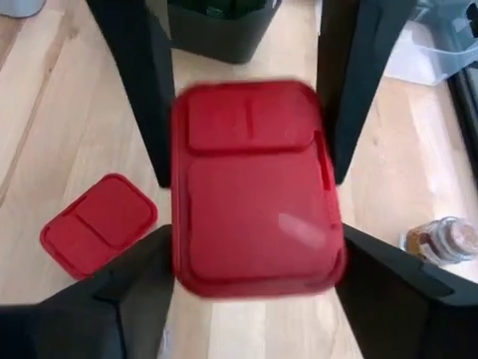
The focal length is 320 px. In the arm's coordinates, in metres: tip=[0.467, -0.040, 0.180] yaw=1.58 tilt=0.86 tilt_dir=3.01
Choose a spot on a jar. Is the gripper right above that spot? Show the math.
Jar: pixel (441, 240)
Spot straight below the gripper: (247, 235)
Error right in the picture ≈ 0.210 m
Error up in the picture ≈ 0.051 m
Picture right, in the arm's axes = (cos(yaw), sin(yaw)) = (cos(1.58), sin(1.58)) = (-0.009, 1.000)
Picture up, in the arm's axes = (-sin(yaw), cos(yaw)) = (-1.000, -0.009)
Move = error right × picture right + error up × picture up = 0.210 × (-0.009, 1.000) + 0.051 × (-1.000, -0.009) = (-0.053, 0.210) m
Goal = tip + move = (0.467, -0.040) + (-0.053, 0.210) = (0.414, 0.170) m
Distance to move = √((-0.053)² + 0.210²) = 0.217 m
Lined up (within 0.02 m)? 0.217 ≥ 0.02, so no
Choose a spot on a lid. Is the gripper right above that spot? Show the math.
Lid: pixel (110, 217)
Spot straight below the gripper: (247, 235)
Error right in the picture ≈ -0.063 m
Error up in the picture ≈ 0.040 m
Picture right, in the arm's axes = (cos(yaw), sin(yaw)) = (cos(1.58), sin(1.58)) = (-0.009, 1.000)
Picture up, in the arm's axes = (-sin(yaw), cos(yaw)) = (-1.000, -0.009)
Move = error right × picture right + error up × picture up = -0.063 × (-0.009, 1.000) + 0.040 × (-1.000, -0.009) = (-0.039, -0.063) m
Goal = tip + move = (0.467, -0.040) + (-0.039, -0.063) = (0.428, -0.103) m
Distance to move = √((-0.039)² + (-0.063)²) = 0.074 m
Lined up (within 0.02 m)? 0.074 ≥ 0.02, so no
